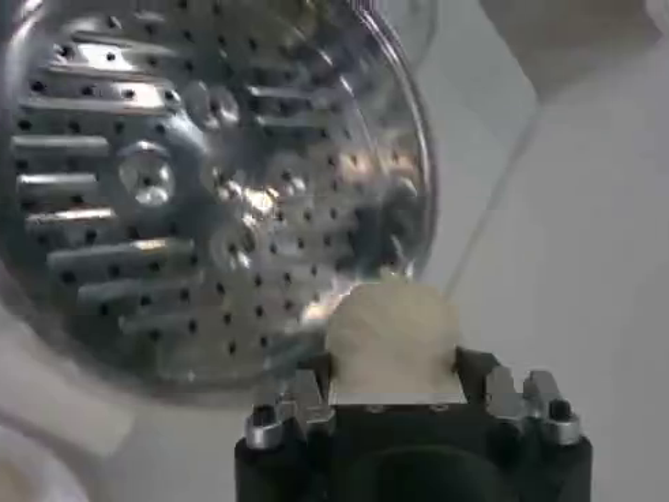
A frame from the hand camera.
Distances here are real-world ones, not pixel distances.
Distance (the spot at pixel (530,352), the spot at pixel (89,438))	45 cm
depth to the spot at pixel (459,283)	64 cm
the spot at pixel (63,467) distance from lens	39 cm
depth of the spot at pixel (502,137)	76 cm
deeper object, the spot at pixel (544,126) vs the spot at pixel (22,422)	the spot at pixel (544,126)
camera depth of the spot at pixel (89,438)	41 cm
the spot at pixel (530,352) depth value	48 cm
